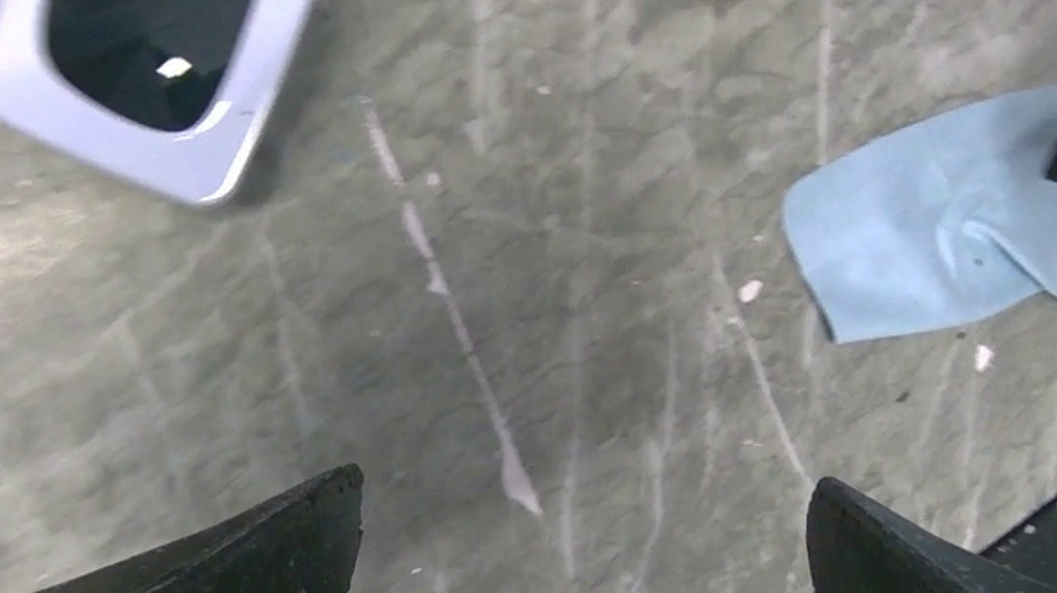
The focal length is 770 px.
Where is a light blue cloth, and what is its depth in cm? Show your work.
Pixel: (931, 224)
Endpoints: (916, 124), (981, 318)
Span in pixels = sqrt((981 - 916)**2 + (318 - 124)**2) = 205 px
Physical span ~ 7.2 cm
Distance = focal length * physical span / span in pixels = 770 * 7.2 / 205 = 27.0 cm
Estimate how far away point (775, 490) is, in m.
0.244
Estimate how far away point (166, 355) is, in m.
0.164
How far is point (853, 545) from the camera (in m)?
0.120
